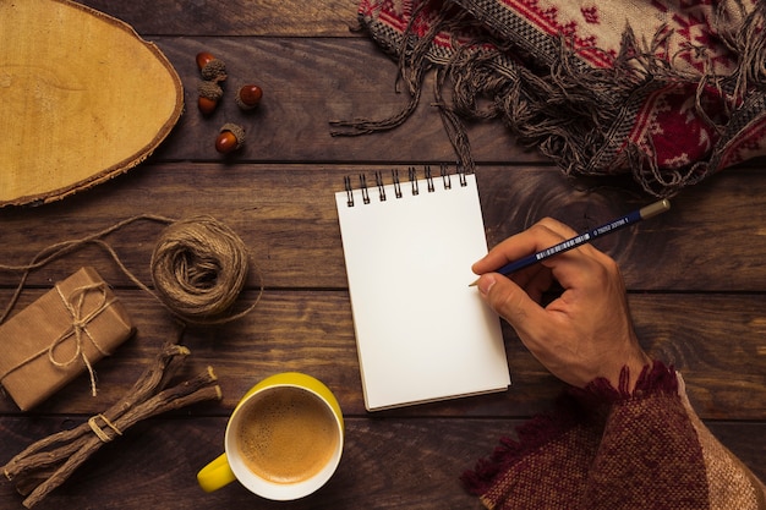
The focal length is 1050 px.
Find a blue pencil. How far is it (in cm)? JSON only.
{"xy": [585, 236], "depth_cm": 69.1}
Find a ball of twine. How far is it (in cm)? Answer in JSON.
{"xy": [198, 268], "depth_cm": 72.4}
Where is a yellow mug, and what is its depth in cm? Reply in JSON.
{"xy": [280, 439], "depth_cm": 71.3}
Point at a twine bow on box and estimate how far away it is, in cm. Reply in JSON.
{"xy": [81, 327], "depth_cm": 72.8}
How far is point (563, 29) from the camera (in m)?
0.75
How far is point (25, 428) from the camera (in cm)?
75.4
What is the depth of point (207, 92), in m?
0.75
